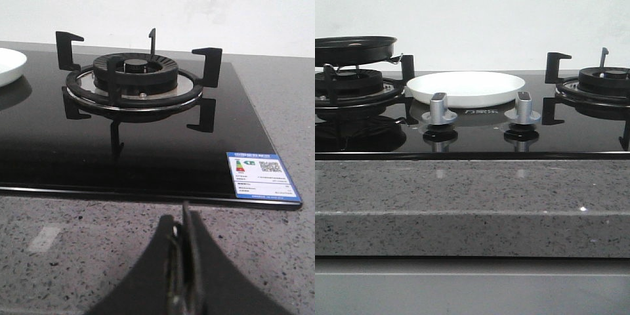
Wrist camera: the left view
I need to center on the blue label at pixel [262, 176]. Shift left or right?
right
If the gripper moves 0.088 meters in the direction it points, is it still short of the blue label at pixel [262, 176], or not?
yes
